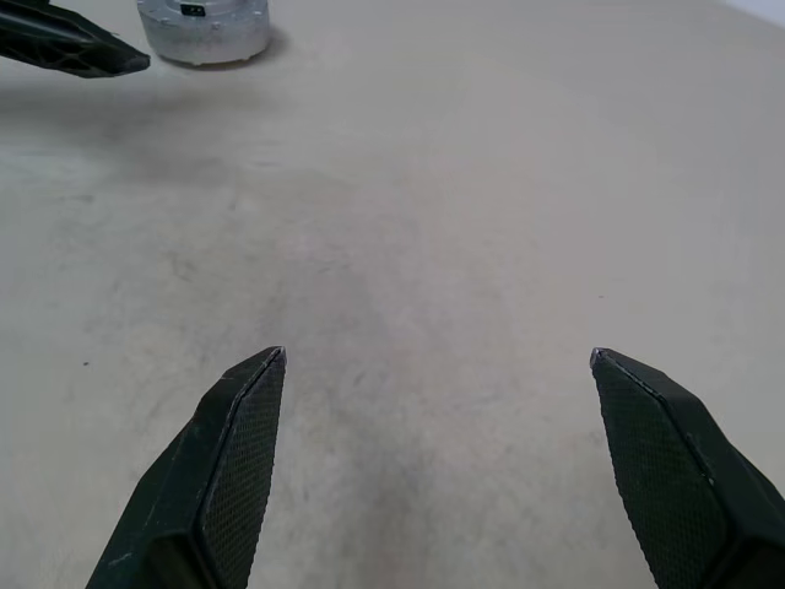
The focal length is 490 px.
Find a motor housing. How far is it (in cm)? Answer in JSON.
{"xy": [205, 27], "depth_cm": 30.2}
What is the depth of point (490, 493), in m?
0.15
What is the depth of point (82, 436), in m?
0.15
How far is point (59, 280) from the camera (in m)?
0.20
